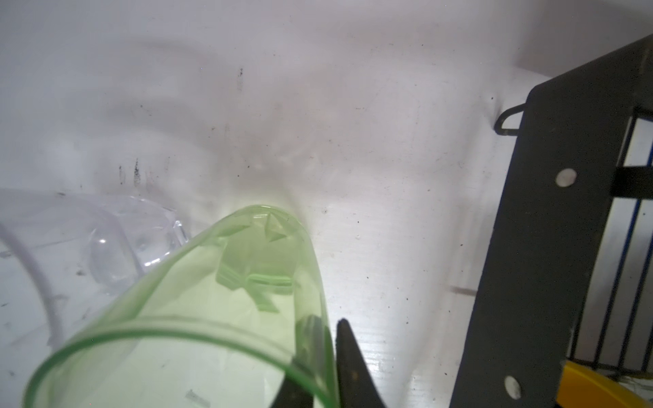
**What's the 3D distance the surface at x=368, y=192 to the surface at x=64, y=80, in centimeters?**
20.4cm

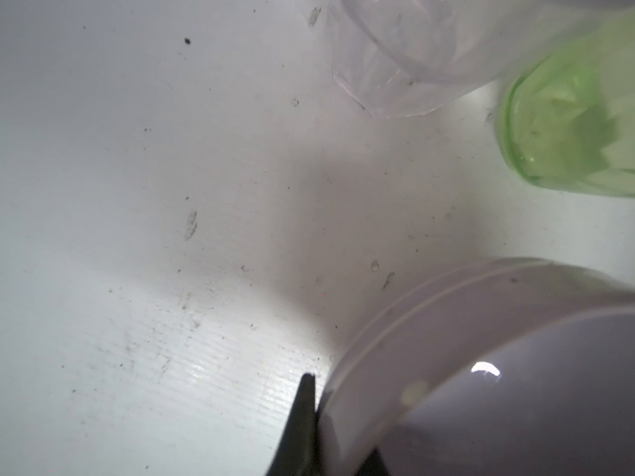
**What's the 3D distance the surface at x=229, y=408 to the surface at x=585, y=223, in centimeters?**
20.7cm

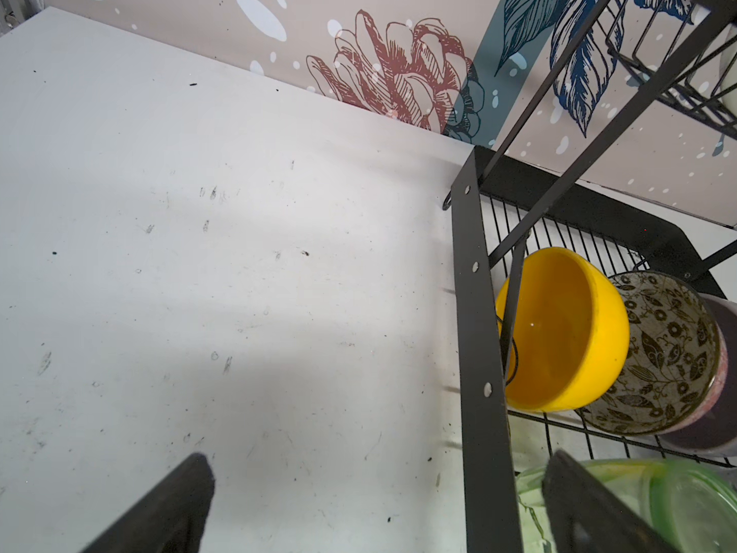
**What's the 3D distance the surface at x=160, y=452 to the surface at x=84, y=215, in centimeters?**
17.9cm

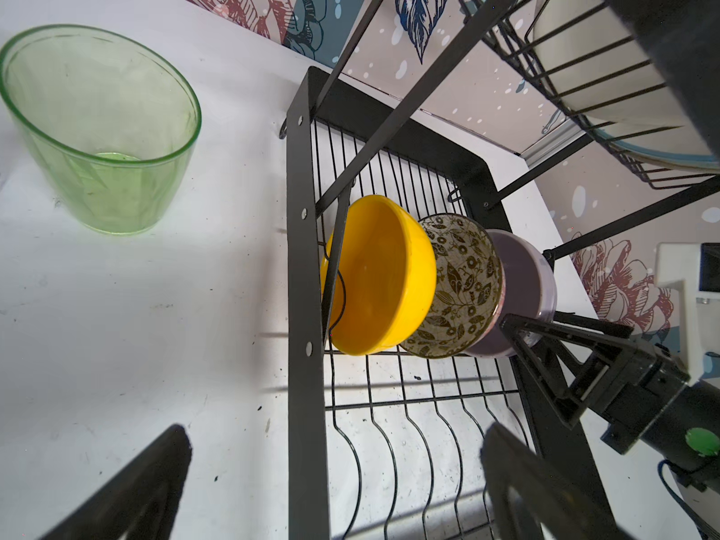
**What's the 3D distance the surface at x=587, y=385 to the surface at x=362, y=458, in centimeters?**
16.8cm

